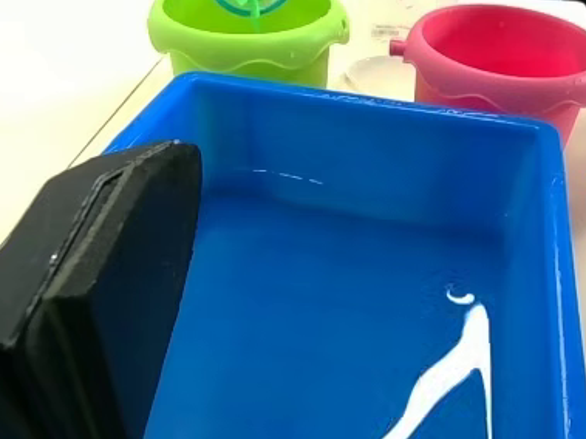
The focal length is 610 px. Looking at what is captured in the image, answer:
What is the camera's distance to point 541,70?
363 millimetres

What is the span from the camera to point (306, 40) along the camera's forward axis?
0.33m

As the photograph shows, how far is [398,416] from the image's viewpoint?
0.762 feet

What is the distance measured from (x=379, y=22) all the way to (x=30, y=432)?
425 mm

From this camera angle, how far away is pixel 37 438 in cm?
6.5

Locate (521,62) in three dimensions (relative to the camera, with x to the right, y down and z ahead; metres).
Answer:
(0.147, -0.102, 0.373)

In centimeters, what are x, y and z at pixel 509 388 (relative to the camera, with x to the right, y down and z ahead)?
(8.1, 6.3, 22.2)

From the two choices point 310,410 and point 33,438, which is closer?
point 33,438

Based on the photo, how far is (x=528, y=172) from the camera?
0.897 ft

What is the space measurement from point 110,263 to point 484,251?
0.26 meters

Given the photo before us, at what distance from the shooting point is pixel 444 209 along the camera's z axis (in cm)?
30.8

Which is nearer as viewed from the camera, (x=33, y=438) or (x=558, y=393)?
(x=33, y=438)

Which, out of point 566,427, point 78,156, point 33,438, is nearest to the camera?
point 33,438

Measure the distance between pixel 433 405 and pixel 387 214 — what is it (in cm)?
11.4

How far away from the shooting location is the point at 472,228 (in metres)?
0.31

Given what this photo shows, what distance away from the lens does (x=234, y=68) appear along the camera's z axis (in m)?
0.32

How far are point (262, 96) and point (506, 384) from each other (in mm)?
177

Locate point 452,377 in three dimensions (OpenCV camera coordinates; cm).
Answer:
(6.4, 6.4, 24.3)

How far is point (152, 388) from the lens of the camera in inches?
3.10

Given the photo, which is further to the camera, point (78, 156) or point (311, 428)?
point (78, 156)

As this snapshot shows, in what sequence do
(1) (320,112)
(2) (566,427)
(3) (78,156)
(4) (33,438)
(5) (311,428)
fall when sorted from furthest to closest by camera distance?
(3) (78,156) > (1) (320,112) > (5) (311,428) > (2) (566,427) > (4) (33,438)

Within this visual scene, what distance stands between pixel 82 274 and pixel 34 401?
0.041 ft

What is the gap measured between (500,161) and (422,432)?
0.13 meters
